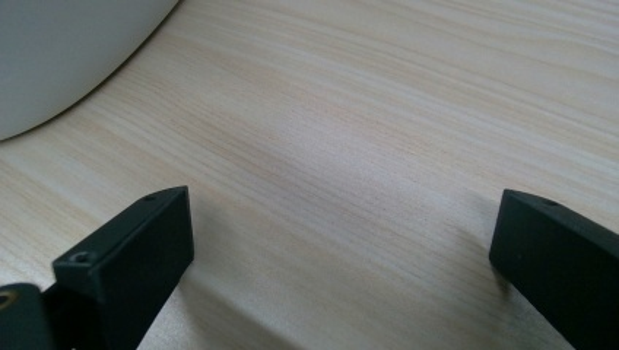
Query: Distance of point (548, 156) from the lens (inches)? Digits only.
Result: 4.6
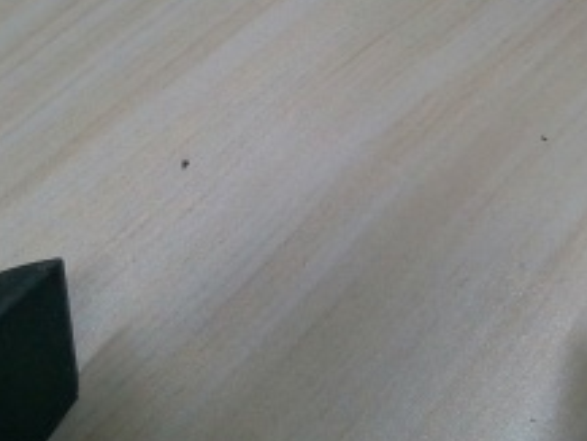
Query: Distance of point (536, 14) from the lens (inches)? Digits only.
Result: 5.3
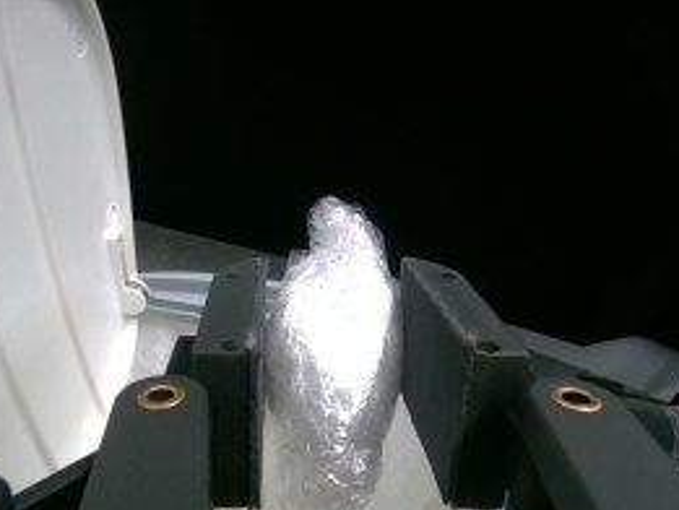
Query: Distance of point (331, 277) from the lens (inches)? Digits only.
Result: 4.0
